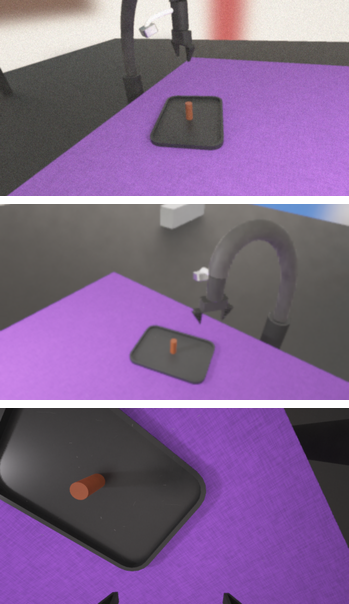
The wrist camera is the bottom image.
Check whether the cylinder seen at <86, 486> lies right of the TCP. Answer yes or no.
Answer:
No
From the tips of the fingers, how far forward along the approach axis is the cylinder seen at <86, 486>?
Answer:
Around 102 mm to go.
